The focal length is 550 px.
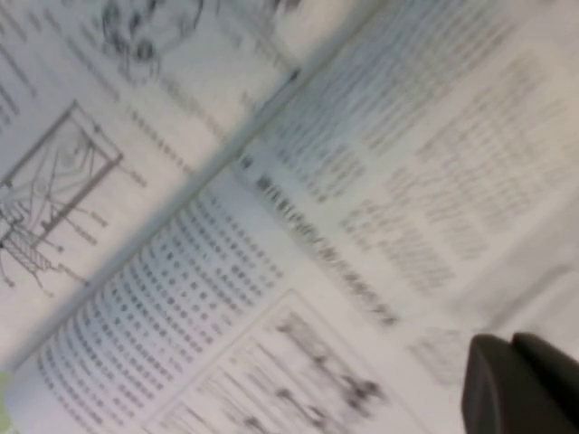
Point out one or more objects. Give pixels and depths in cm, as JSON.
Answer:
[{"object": "paper", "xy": [271, 226], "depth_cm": 21.1}]

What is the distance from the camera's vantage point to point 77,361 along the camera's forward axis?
0.721 ft

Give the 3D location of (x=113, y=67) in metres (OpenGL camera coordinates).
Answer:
(-0.070, 0.065, -0.222)

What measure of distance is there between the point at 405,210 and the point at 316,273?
43 mm

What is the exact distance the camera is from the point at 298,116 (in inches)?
8.42

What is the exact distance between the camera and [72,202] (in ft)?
0.736

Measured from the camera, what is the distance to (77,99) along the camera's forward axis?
0.224 m

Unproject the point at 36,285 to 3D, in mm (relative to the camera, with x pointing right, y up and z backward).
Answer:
(-103, -23, -228)

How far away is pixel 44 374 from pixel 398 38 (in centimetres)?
19.0

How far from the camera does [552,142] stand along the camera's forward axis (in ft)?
0.700

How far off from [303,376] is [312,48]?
0.132m

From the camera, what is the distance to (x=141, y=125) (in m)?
0.221

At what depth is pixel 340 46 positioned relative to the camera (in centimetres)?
21.8

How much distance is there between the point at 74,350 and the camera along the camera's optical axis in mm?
221

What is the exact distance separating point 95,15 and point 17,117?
0.053 m
